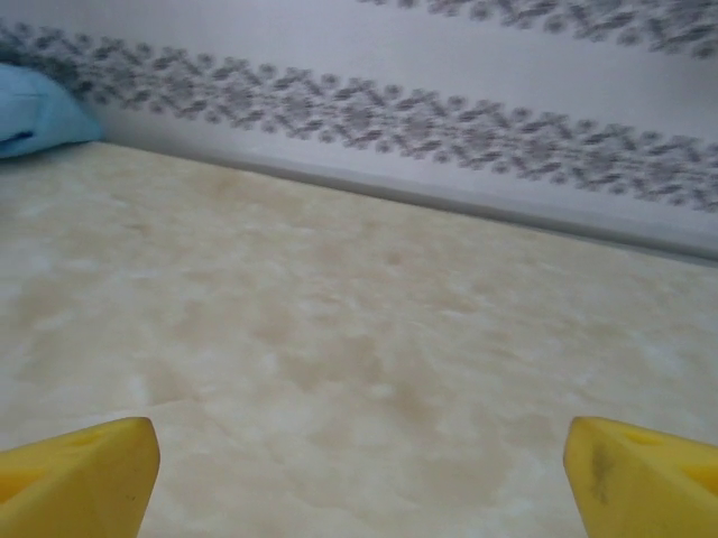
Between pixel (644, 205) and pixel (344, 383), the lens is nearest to pixel (344, 383).
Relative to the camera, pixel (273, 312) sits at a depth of 13 inches.
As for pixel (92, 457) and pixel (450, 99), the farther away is pixel (450, 99).
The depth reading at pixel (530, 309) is 15 inches.
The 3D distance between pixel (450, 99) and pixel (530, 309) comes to 8 inches.
